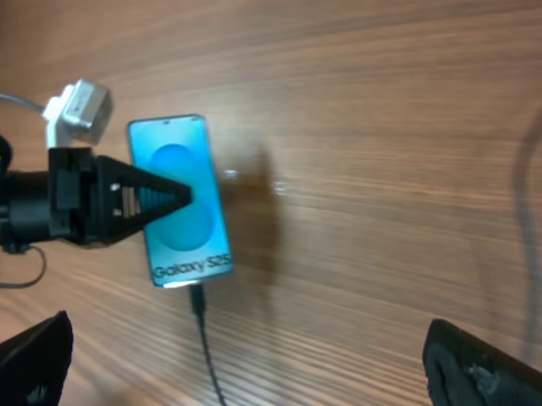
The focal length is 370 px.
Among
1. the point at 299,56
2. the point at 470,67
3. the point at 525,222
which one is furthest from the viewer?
the point at 299,56

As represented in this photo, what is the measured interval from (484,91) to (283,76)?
17.7 cm

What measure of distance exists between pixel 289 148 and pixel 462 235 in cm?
16.4

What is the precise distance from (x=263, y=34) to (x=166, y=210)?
225 millimetres

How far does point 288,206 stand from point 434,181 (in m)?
0.124

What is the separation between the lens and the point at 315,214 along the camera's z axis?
33.2cm

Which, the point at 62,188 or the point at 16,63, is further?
the point at 16,63

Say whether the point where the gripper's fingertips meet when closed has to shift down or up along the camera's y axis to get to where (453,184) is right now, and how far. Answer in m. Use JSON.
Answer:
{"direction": "up", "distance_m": 0.049}

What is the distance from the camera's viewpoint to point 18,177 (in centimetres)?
25.2

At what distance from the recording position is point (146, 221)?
0.917ft

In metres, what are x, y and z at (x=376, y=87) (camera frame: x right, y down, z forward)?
(0.091, -0.101, 0.324)

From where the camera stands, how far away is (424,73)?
0.308 meters

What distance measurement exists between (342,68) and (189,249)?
0.706 ft

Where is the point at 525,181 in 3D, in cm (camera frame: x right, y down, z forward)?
(17.8, -1.5, 26.6)

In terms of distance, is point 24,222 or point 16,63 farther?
point 16,63

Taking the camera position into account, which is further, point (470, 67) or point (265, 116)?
point (265, 116)

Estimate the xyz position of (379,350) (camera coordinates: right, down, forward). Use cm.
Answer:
(8.5, 11.5, 29.1)

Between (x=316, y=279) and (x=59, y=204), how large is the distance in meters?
0.211

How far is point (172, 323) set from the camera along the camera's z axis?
0.387m

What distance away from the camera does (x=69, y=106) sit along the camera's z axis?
0.272m

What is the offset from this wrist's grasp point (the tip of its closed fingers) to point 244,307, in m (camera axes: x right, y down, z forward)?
(-0.020, 0.065, 0.255)

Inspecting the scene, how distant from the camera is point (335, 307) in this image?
31.1 centimetres

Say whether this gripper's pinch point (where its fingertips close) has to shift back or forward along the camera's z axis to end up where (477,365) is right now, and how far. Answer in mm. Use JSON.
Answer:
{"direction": "back", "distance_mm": 19}

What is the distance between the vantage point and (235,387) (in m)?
0.341

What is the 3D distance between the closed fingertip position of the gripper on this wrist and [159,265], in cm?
21.0

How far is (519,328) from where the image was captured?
25.4cm

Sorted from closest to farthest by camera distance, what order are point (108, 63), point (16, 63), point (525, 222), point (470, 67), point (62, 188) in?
point (62, 188) → point (525, 222) → point (470, 67) → point (108, 63) → point (16, 63)
